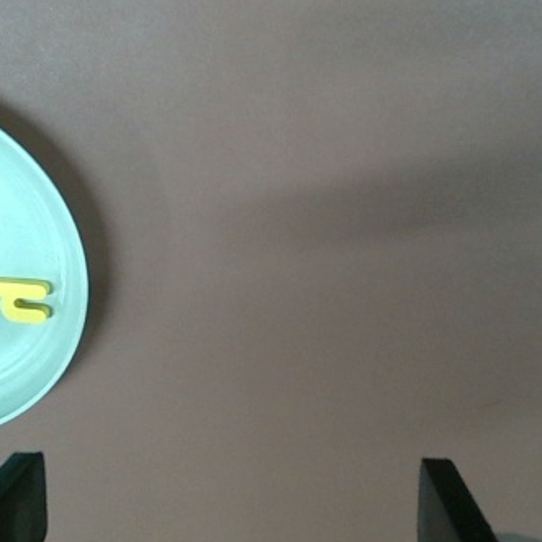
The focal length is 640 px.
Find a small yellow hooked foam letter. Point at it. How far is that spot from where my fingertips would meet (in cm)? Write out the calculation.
Where the fingertips would meet: pixel (233, 489), depth ≈ 16.4 cm
Small yellow hooked foam letter: pixel (15, 292), depth ≈ 34.6 cm
Forward = object depth - fingertip depth = 34.6 - 16.4 = 18.2 cm
Right of the fingertips ≈ -13.1 cm
Down from the fingertips ≈ -3.9 cm
Total distance = √(forward² + right² + down²) = √(18.2² + (-13.1)² + (-3.9)²) = 22.8 cm
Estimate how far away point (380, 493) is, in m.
0.422
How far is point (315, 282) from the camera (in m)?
0.369
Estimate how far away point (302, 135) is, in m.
0.341
